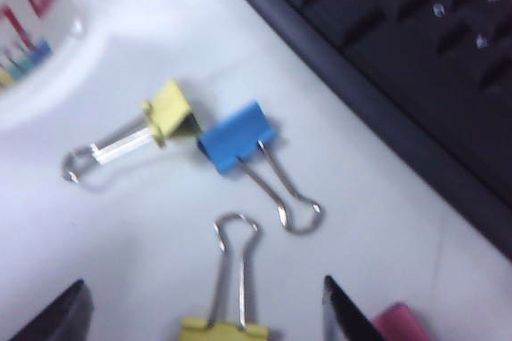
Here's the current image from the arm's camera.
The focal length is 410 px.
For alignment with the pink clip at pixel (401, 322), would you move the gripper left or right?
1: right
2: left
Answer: 1: right
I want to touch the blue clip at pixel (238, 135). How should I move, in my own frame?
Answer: 0 cm to the right, 0 cm up, 6 cm forward
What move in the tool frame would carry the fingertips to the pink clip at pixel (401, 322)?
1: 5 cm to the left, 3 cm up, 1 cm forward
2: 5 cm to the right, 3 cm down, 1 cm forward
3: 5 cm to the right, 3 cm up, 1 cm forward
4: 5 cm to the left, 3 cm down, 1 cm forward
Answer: 2: 5 cm to the right, 3 cm down, 1 cm forward
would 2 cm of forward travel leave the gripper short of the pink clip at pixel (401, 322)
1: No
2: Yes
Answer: 1: No
